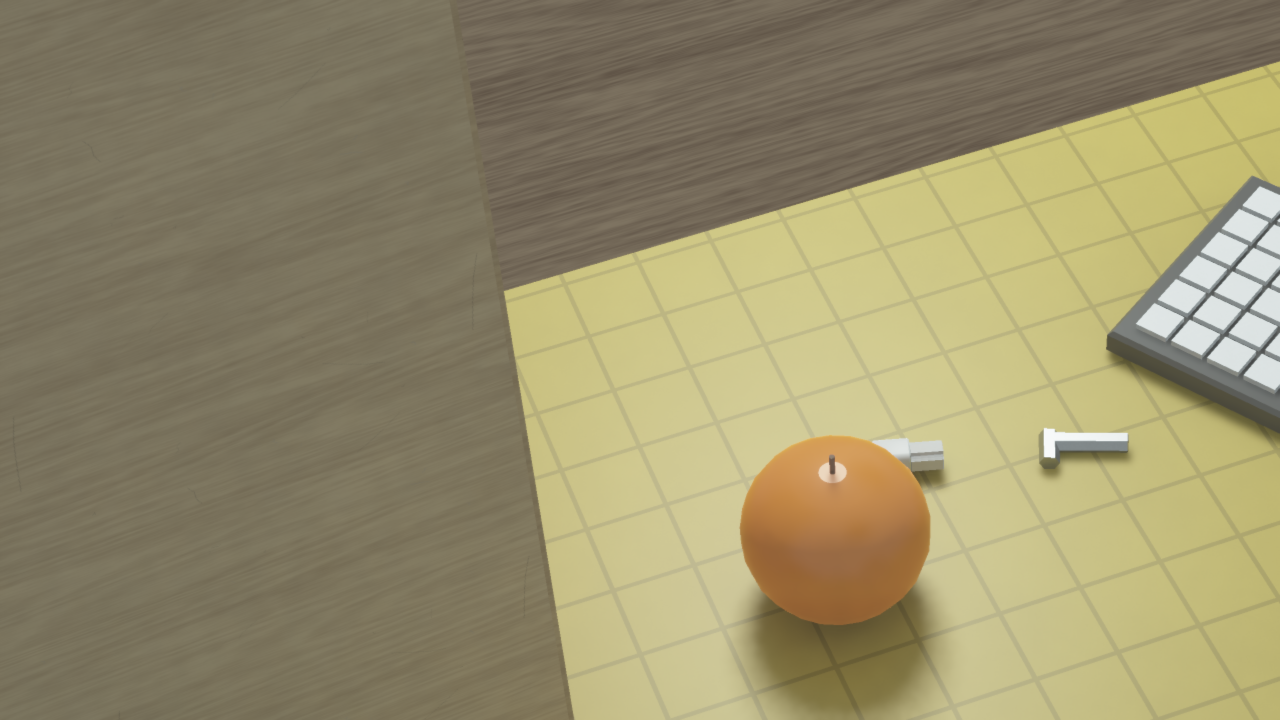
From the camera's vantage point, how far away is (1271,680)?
120.4cm

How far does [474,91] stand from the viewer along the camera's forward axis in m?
2.815

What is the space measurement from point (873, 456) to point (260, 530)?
299 mm

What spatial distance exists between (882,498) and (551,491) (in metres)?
0.180

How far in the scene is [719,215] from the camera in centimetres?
266.8

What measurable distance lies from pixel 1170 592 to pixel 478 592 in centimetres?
32.3

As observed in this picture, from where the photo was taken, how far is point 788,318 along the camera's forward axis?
1.370 meters

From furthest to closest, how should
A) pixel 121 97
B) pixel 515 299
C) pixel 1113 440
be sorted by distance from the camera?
1. pixel 515 299
2. pixel 1113 440
3. pixel 121 97

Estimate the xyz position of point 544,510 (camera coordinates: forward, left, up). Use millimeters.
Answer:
(1300, 43, -68)

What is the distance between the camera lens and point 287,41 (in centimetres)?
88.7

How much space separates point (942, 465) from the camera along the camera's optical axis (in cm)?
129.1

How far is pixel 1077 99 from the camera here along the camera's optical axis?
273.8 cm

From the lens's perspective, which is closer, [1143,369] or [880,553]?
[880,553]

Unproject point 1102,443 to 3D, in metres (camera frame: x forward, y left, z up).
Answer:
(1.292, -0.209, -0.038)

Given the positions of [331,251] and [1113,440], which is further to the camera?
[1113,440]

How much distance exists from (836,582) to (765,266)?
24.5 centimetres

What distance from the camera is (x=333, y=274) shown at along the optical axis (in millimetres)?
961

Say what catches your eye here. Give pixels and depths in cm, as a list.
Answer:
- hex key [1078,444]: 129.3 cm
